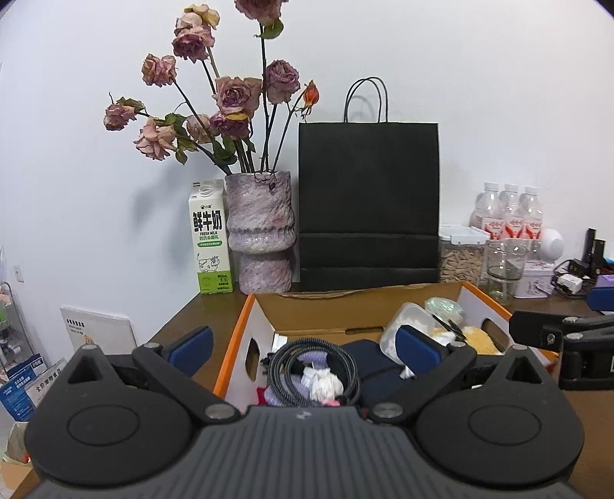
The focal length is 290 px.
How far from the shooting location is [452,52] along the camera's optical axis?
1.517 feet

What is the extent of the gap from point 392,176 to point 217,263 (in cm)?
37.8

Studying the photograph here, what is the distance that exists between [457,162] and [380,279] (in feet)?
1.040

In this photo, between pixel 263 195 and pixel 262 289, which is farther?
pixel 262 289

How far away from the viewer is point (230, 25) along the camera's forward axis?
49.9 centimetres

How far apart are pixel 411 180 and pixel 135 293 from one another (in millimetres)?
783

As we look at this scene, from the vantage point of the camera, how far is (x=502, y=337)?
0.288 meters

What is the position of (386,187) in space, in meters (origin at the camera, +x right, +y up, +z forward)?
(0.143, 0.121, 0.475)

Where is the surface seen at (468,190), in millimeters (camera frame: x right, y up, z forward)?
(367, 149, 553)

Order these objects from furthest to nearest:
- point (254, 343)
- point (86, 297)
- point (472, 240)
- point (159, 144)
point (86, 297), point (472, 240), point (159, 144), point (254, 343)

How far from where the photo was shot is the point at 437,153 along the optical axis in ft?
1.419

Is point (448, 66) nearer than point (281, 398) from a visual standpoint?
No

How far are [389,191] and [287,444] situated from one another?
0.479m

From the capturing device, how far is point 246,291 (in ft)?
1.854

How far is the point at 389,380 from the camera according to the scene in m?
0.262

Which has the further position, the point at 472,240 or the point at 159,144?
the point at 472,240

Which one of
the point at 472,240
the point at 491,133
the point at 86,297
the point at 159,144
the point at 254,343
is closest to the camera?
the point at 254,343

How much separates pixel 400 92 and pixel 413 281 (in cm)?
39.5

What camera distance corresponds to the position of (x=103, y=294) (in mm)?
768

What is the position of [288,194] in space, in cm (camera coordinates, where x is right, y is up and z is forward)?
(-3.0, 11.7, 52.8)

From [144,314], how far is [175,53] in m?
0.719

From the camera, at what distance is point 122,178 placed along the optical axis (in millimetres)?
651

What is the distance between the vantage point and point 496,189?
50.3 cm
